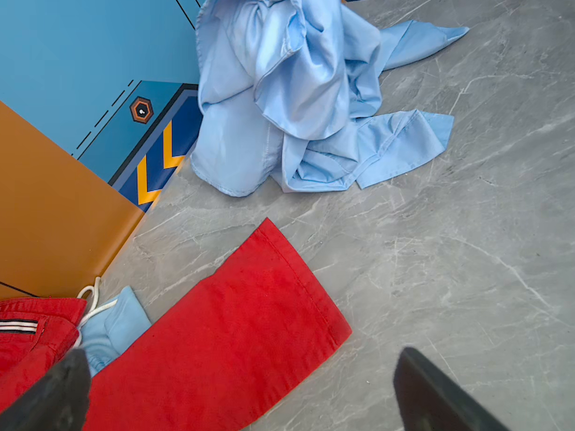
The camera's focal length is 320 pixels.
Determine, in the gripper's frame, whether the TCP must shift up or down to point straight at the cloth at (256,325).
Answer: The gripper should go down.
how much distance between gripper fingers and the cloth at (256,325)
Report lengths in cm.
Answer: I estimate 29.1cm.
